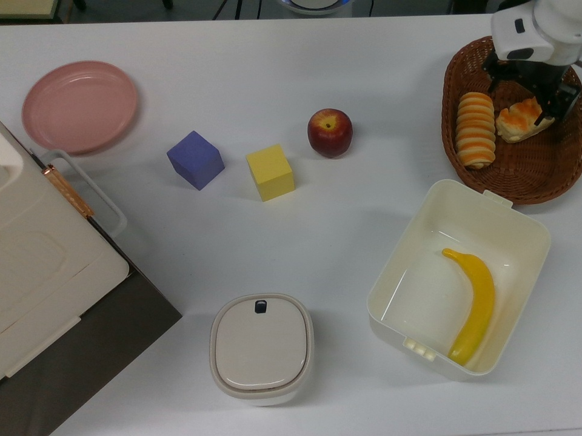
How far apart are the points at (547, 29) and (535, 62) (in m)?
0.07
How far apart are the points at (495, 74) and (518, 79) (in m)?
0.05
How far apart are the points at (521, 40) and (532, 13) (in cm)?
3.9
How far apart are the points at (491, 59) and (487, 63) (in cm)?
1.5
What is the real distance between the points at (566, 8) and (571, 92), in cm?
17.9
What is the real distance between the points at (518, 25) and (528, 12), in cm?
2.1
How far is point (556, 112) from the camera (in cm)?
83.1
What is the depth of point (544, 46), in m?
0.69
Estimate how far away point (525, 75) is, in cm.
77.0
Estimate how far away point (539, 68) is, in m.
0.74
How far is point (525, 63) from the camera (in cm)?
75.3
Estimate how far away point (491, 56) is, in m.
0.82
